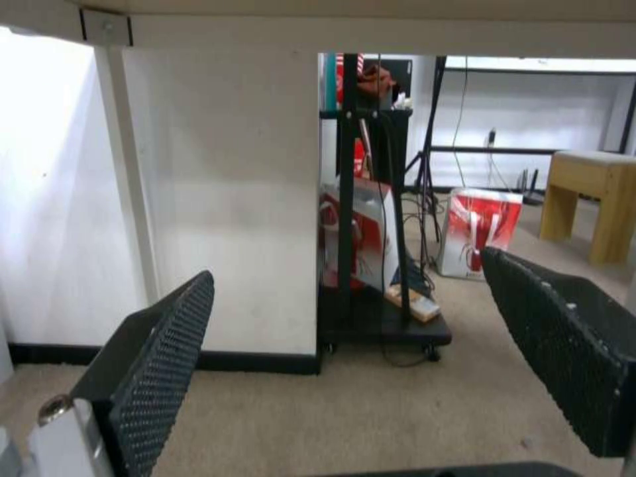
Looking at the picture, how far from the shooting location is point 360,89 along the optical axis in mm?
895

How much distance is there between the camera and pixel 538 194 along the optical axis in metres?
2.83

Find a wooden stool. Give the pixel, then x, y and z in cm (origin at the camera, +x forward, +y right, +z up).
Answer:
(582, 175), at (170.6, 139.6, 28.8)

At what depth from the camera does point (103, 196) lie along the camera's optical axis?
82.4cm

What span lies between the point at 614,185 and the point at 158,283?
2053 mm

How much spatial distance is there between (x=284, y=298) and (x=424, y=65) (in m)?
2.27

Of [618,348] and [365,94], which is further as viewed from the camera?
[365,94]

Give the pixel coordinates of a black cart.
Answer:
(377,317)

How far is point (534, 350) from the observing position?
3.58 inches

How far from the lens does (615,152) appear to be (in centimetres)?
264.7

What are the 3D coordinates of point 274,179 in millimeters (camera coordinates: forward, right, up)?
(806, -114, 124)

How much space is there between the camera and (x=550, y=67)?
93.21 inches

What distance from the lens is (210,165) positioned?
798 mm

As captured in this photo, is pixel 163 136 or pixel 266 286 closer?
pixel 163 136

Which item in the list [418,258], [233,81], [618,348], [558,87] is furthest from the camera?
[558,87]

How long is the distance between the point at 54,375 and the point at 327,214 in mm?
883

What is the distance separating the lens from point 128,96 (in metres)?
0.76

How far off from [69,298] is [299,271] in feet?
2.18

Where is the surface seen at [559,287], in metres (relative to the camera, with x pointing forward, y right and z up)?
(0.086, 0.064, -0.008)
